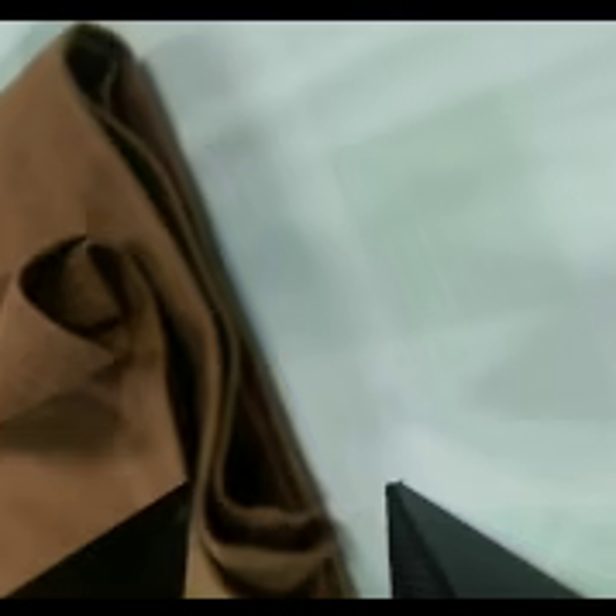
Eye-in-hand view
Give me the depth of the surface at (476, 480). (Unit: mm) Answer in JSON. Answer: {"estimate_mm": 185}
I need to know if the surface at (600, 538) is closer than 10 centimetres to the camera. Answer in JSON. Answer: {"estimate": false}
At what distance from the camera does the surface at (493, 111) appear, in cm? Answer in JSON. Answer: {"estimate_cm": 15.3}
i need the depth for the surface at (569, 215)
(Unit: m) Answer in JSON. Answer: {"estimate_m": 0.151}
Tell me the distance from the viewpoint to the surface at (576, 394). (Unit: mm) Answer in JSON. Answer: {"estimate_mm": 163}
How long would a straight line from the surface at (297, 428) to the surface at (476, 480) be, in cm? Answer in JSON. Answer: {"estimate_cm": 5.1}
